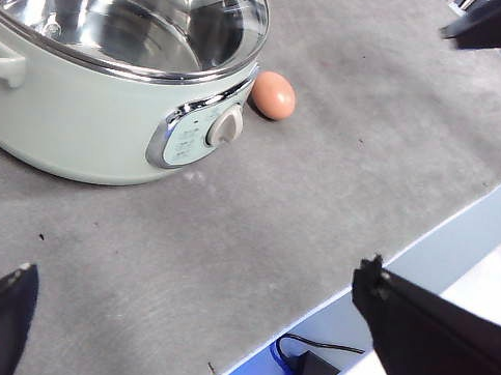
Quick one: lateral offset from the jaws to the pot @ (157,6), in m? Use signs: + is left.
0.040
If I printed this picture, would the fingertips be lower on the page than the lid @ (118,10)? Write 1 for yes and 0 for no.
1
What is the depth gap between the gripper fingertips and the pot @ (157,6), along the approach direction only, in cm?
37.3
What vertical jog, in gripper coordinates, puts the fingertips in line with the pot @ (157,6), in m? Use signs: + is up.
0.072
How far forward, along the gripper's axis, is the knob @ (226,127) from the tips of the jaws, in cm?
24.5
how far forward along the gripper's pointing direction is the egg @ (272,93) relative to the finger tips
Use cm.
39.9
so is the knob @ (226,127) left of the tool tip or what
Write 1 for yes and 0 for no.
0
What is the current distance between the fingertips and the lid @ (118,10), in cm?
38.9
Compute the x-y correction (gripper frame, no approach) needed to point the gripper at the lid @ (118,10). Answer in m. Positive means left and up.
(0.078, 0.068)
